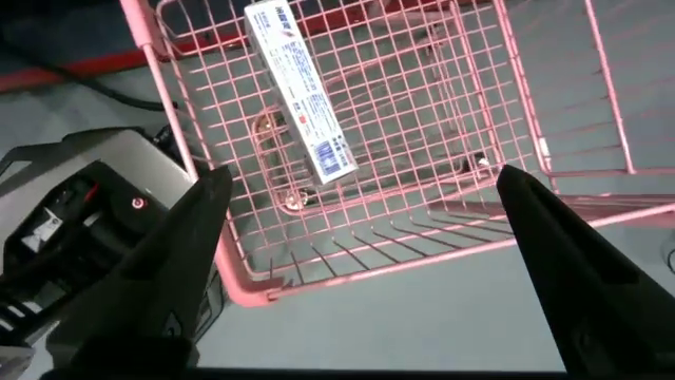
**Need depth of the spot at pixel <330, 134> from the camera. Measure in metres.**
Close to 0.37 m.

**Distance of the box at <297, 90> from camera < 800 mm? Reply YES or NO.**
YES.

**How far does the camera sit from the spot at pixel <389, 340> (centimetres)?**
The spot at pixel <389, 340> sits about 106 cm away.

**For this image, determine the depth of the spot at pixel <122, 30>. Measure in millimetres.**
Somewhere near 876 mm.

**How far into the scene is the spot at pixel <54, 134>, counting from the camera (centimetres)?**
The spot at pixel <54, 134> sits about 96 cm away.

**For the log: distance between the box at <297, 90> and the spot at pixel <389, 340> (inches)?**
The distance is about 36 in.

